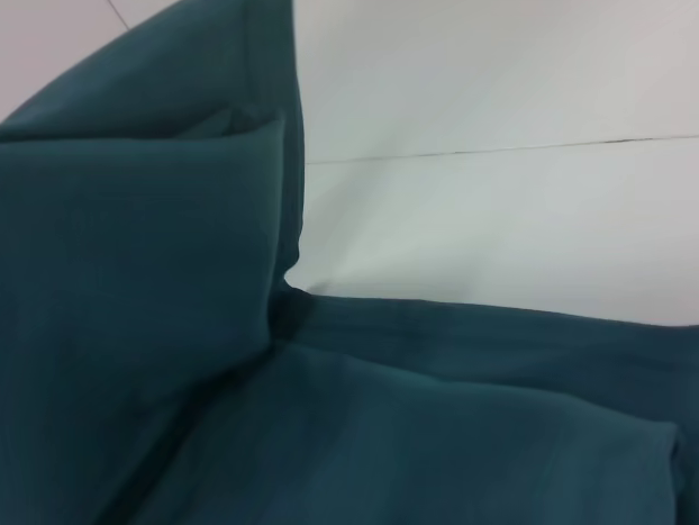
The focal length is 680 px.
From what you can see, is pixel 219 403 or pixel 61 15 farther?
pixel 61 15

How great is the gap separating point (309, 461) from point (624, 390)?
0.147 metres

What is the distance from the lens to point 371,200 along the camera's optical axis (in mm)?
496

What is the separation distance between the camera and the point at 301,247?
0.493m

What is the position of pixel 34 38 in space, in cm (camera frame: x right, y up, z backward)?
(-38.9, 27.6, -85.4)

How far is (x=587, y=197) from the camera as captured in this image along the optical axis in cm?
39.0

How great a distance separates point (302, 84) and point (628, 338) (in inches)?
20.44

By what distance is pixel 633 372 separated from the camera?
28.8 centimetres

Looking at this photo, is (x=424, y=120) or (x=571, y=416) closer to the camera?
(x=571, y=416)

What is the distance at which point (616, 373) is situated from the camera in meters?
0.292

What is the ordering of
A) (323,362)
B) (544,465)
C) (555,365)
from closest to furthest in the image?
(544,465), (555,365), (323,362)

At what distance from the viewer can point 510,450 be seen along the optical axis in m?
0.282

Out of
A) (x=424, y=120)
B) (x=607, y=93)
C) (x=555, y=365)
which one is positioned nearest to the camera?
(x=555, y=365)

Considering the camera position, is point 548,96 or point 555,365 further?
point 548,96

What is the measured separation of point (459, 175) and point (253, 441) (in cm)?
22.6

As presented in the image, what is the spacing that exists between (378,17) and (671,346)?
1.950 ft

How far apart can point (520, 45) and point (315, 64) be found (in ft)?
0.886

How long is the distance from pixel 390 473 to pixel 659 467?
11.1 cm

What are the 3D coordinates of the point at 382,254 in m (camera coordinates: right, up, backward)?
(0.021, 0.005, -0.440)

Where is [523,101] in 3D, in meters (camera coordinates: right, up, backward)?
(0.127, 0.117, -0.500)

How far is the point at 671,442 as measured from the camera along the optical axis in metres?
0.250

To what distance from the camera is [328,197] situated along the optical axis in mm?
528

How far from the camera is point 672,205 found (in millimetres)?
354
